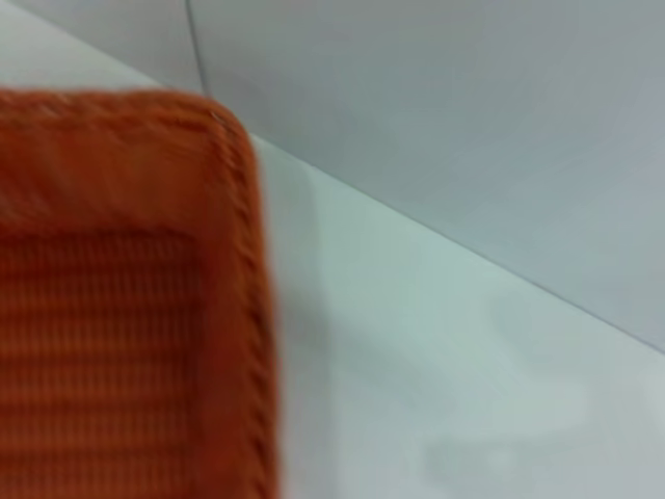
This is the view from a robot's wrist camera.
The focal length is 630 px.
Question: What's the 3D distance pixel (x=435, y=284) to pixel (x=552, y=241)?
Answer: 0.074 m

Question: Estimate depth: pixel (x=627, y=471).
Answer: 0.341 m

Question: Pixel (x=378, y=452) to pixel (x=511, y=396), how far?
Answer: 0.081 m

